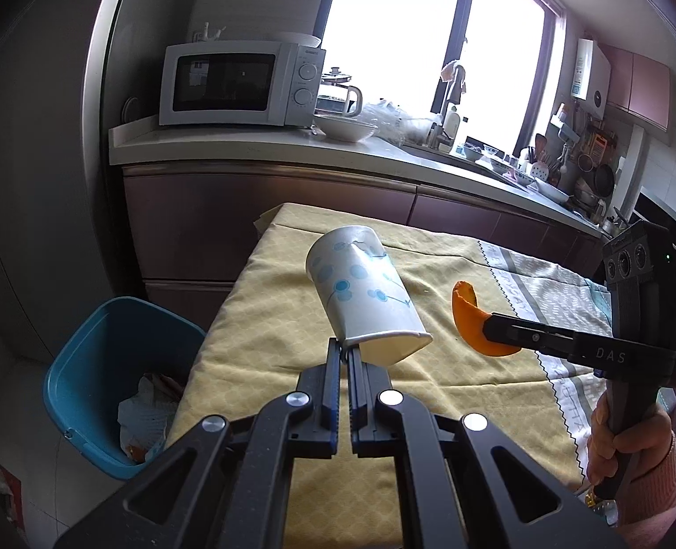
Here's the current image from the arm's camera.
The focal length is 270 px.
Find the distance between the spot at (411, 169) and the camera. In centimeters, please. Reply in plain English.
From the lens, the spot at (411, 169) is about 61.1 cm away.
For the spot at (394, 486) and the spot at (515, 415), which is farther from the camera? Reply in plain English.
Of the spot at (394, 486) and the spot at (515, 415), the one sitting further away is the spot at (515, 415).
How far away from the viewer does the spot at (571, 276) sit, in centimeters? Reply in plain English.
From the look of it, the spot at (571, 276) is 47.0 cm from the camera.
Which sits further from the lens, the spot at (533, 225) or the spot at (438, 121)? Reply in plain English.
Comparing how far the spot at (438, 121) and the spot at (533, 225) are from the camera, the farther is the spot at (438, 121).
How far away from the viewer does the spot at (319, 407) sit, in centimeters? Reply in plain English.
The distance between the lens and the spot at (319, 407) is 7.9 cm.
